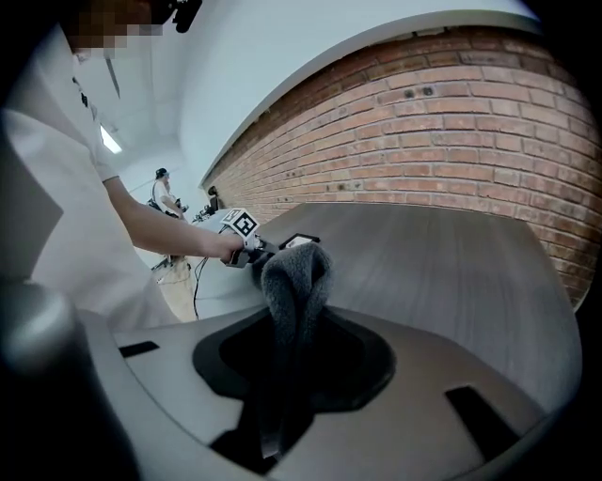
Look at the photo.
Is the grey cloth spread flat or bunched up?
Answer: The grey cloth is bunched up and folded over.
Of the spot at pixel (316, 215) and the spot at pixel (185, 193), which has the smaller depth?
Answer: The spot at pixel (316, 215)
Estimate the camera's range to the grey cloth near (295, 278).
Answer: About 93 mm
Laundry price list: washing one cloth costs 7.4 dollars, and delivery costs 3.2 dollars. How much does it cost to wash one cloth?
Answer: 7.4 dollars
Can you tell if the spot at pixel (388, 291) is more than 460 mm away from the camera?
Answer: Nope
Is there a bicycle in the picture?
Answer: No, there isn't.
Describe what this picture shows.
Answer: A fisheye view from a gripper shows a grey cloth held over a table, with a person in white on the left holding another device and a brick wall behind.
